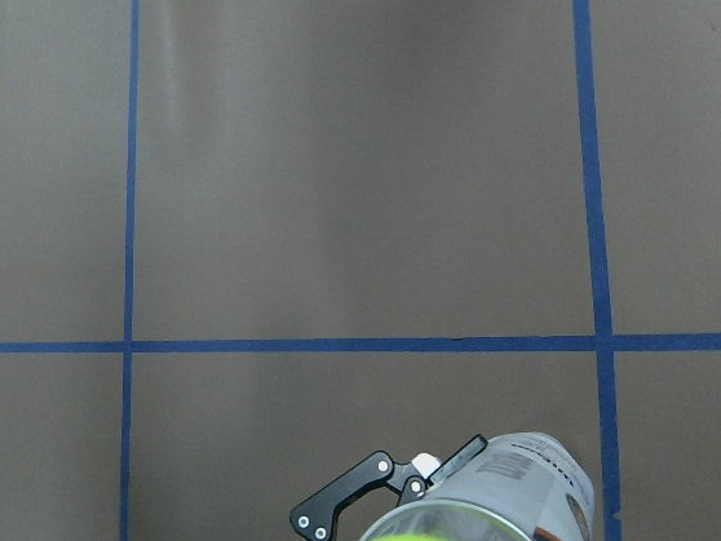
How far is pixel 358,150 located from pixel 149,36 in m? A rough figure will do.
about 0.26 m
Which of pixel 224,540 and pixel 504,238 is at the greater distance from the camera?
pixel 224,540
What's the range from the camera to pixel 374,158 in m? A rough figure will do.
about 0.45 m
Of pixel 146,122 and pixel 358,150, is the latter farther from the camera?
no
What's the length of the vector from pixel 504,238 to pixel 287,327 in m? A rough figure will do.
about 0.18 m
the camera and pixel 287,327 less than 0.2 m apart?
no
